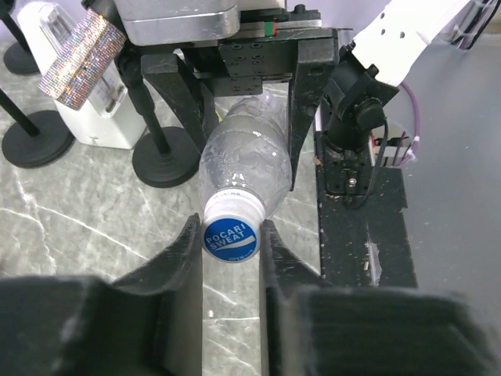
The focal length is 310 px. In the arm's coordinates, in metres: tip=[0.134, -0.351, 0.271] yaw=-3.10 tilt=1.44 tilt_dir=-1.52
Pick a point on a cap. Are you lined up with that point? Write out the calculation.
Cap: pixel (229, 239)
Spot straight below the gripper: (237, 226)
Offset right in the picture ≈ 0.000 m
Offset up in the picture ≈ -0.020 m
Picture right, in the arm's axes = (cos(yaw), sin(yaw)) = (cos(-3.10), sin(-3.10)) = (-0.999, -0.042)
Picture up, in the arm's axes = (-sin(yaw), cos(yaw)) = (0.042, -0.999)
Move = offset right · picture right + offset up · picture up = 0.000 · (-0.999, -0.042) + (-0.020) · (0.042, -0.999) = (-0.001, 0.020) m
Target = tip + move = (0.134, -0.351) + (-0.001, 0.020) = (0.133, -0.331) m
Distance to move = √((-0.001)² + 0.020²) = 0.02002 m
Lined up (within 0.02 m)? 0.02002 ≥ 0.02, so no
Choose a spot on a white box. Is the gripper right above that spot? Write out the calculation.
White box: pixel (109, 102)
Spot straight below the gripper: (237, 226)
Offset right in the picture ≈ -0.210 m
Offset up in the picture ≈ 0.278 m
Picture right, in the arm's axes = (cos(yaw), sin(yaw)) = (cos(-3.10), sin(-3.10)) = (-0.999, -0.042)
Picture up, in the arm's axes = (-sin(yaw), cos(yaw)) = (0.042, -0.999)
Move = offset right · picture right + offset up · picture up = -0.210 · (-0.999, -0.042) + 0.278 · (0.042, -0.999) = (0.221, -0.269) m
Target = tip + move = (0.134, -0.351) + (0.221, -0.269) = (0.355, -0.620) m
Distance to move = √(0.221² + (-0.269)²) = 0.348 m
Lined up (within 0.02 m)? 0.348 ≥ 0.02, so no
